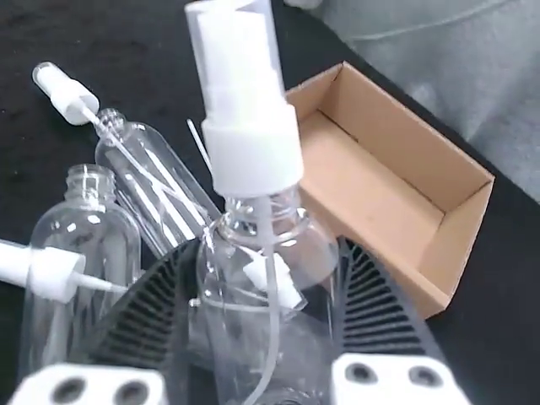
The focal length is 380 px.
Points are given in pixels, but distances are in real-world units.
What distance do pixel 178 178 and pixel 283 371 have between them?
133 millimetres

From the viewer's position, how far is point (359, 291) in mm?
101

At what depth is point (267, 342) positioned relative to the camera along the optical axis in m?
0.106

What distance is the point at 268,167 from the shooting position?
0.295 ft

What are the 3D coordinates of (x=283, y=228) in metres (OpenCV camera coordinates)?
(0.005, 0.008, 0.098)

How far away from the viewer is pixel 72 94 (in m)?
0.240

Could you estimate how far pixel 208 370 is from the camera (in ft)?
0.596

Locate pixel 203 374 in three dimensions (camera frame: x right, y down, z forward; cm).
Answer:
(-2.9, 8.3, 18.1)

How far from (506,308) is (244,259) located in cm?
26.6

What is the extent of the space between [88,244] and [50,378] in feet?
0.306

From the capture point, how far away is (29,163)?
0.740 feet

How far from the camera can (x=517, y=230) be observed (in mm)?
345

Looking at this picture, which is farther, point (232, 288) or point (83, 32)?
point (83, 32)

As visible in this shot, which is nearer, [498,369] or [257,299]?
[257,299]

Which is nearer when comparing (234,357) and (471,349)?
(234,357)

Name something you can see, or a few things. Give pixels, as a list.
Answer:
- clear bottle (274,324)

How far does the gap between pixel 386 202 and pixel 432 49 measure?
187 millimetres

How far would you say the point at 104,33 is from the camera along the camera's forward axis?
325 mm
